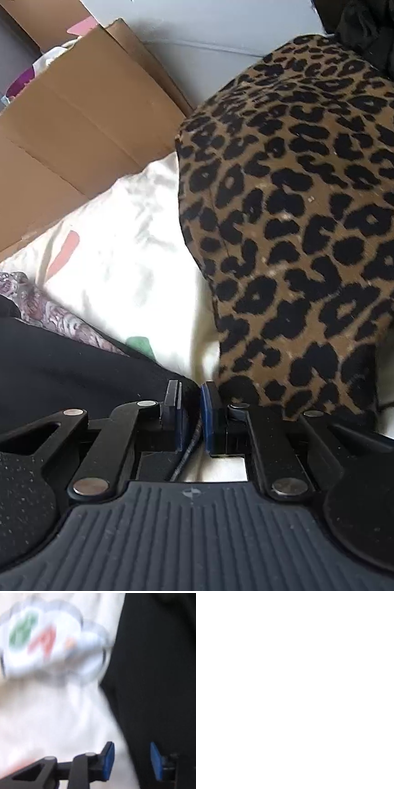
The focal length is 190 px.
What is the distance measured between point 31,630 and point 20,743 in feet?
0.447

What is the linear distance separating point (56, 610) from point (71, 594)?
38 mm

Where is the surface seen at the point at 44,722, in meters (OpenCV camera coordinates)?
(-0.061, 0.034, 0.202)

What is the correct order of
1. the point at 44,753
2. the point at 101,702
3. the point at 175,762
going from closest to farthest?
the point at 175,762
the point at 44,753
the point at 101,702

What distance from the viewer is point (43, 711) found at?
0.670ft

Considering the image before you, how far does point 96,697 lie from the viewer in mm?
221

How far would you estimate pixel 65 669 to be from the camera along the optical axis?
21.8 centimetres

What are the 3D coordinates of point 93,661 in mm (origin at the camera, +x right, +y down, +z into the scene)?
(-6, -37, 228)

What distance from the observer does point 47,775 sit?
0.082 metres

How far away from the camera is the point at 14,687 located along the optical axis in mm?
200

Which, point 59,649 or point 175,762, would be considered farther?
point 59,649

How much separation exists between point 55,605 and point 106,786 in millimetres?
243

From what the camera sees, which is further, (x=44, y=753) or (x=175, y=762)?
(x=44, y=753)

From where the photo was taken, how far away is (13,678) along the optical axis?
202mm

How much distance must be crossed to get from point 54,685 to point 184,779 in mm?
174

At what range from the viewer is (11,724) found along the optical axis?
19.3 cm

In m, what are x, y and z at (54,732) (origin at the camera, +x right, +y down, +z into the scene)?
(-0.050, 0.046, 0.202)

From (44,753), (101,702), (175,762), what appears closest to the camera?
(175,762)

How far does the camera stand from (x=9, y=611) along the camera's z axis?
21.8 centimetres

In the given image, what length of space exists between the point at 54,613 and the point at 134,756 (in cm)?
21.1

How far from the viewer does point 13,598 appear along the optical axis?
0.731 feet

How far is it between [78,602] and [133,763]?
22.8 centimetres
